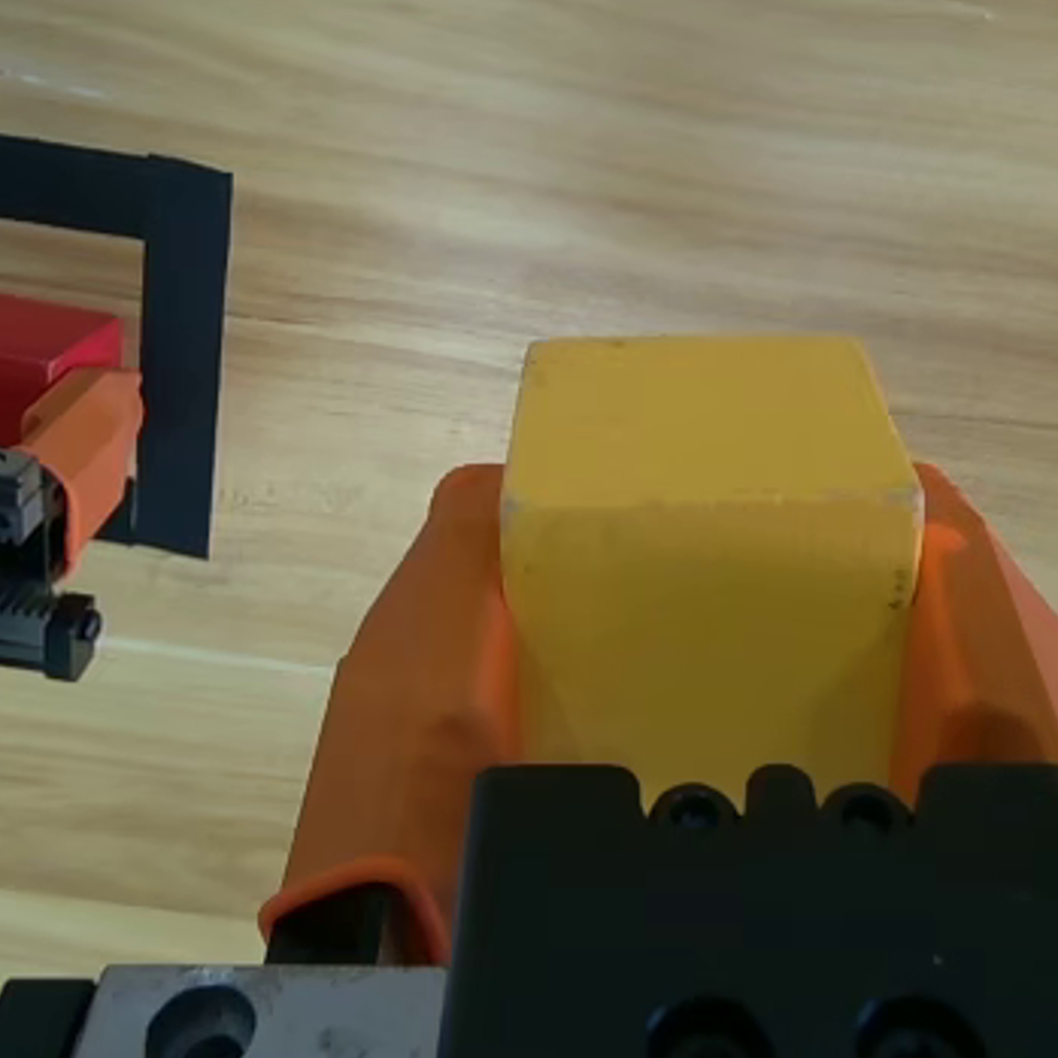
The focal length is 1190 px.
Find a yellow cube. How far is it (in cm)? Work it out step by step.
Location: (710, 544)
Edge pixels: (504, 569), (914, 569)
Apparent span = 914 - 504 = 410 px
Actual span ≈ 4.0 cm
Distance = focal length × actual span / apparent span = 1190 × 4.0 / 410 = 11.6 cm
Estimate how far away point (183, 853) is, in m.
0.35
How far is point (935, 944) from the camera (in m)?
0.07
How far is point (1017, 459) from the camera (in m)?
0.31
